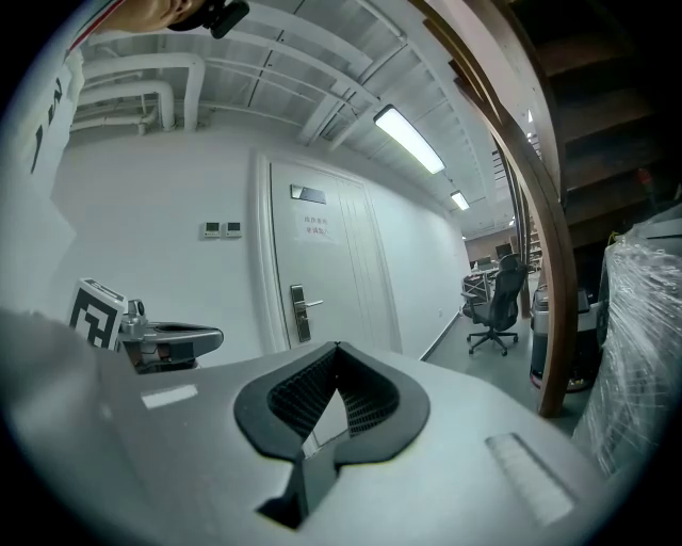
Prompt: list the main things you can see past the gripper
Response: door, office chair, ceiling lights, wooden stairs, plastic-wrapped item

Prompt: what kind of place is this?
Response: It's an indoor workspace with white walls and exposed pipes on the ceiling.

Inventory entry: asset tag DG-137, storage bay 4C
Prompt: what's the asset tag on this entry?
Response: DG-137

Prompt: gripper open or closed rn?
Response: The gripper looks closed, with its fingertips meeting.

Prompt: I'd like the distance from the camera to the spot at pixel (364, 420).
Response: The estimated depth of the spot at pixel (364, 420) from the camera is 2.8 inches.

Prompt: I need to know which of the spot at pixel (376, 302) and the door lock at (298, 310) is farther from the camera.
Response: Of the pair the spot at pixel (376, 302) and the door lock at (298, 310), the one farther out is the spot at pixel (376, 302).

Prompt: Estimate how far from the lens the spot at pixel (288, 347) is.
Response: Along the camera's viewing axis, the spot at pixel (288, 347) is 31.4 inches out.

